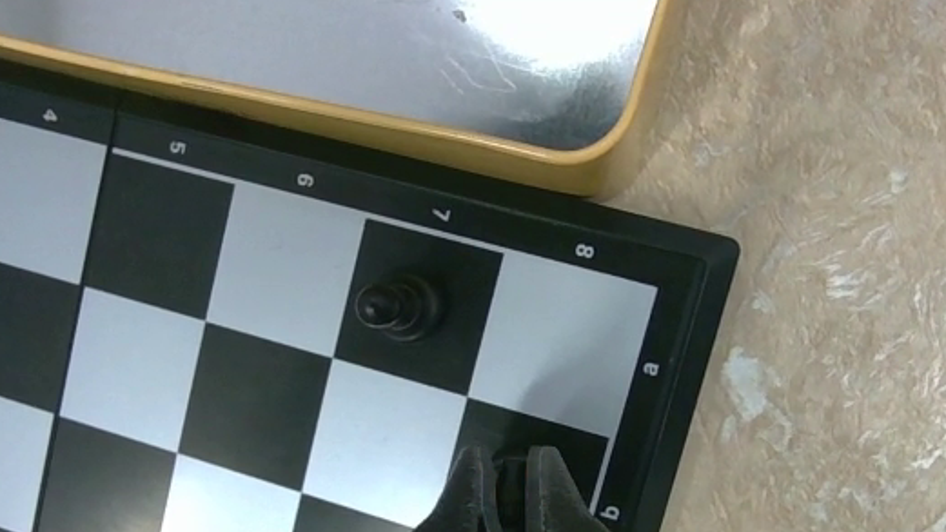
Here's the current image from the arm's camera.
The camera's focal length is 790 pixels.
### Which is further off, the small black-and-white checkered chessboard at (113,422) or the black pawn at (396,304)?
small black-and-white checkered chessboard

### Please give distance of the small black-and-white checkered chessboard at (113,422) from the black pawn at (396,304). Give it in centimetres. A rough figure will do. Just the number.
8

